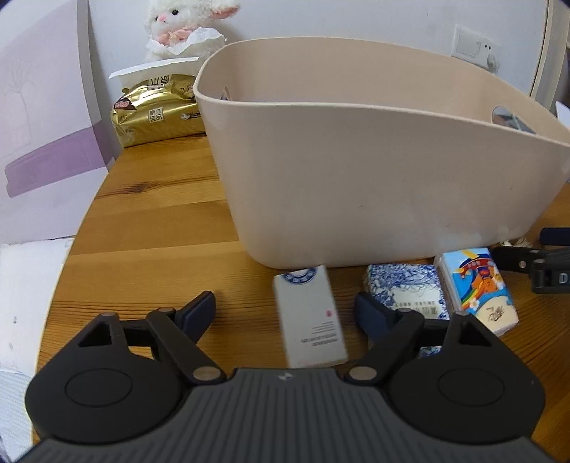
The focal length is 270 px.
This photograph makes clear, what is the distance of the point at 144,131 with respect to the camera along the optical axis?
295mm

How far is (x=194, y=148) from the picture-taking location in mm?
294

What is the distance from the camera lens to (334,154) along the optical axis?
95mm

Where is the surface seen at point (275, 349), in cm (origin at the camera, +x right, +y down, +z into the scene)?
(-0.6, 6.8, 14.5)

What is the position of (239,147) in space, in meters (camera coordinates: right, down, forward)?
(-0.018, -0.033, 0.098)

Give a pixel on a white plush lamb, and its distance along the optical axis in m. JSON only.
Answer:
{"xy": [181, 25], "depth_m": 0.288}

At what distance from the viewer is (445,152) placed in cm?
9.2

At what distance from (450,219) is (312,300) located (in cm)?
9.3

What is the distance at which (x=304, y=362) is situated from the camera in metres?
0.13

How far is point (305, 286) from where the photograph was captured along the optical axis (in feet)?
0.51

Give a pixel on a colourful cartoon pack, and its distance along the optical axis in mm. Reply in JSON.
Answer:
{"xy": [477, 289], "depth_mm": 138}

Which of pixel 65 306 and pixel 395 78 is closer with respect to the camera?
pixel 65 306

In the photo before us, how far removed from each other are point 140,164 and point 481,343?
0.34 meters

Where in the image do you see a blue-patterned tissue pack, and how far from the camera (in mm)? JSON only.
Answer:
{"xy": [406, 289], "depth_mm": 142}

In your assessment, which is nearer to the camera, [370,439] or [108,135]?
[370,439]

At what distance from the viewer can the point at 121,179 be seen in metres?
0.26

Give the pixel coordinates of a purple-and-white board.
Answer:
(42, 135)

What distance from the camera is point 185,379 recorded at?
5.8 cm

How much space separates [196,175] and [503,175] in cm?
25.8

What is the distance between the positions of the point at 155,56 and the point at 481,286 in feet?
1.58

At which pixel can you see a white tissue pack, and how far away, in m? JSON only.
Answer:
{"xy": [310, 316], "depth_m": 0.143}

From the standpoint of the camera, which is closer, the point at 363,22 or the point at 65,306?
the point at 65,306

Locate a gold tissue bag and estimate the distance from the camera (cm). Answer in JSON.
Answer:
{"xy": [156, 110], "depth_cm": 28.2}
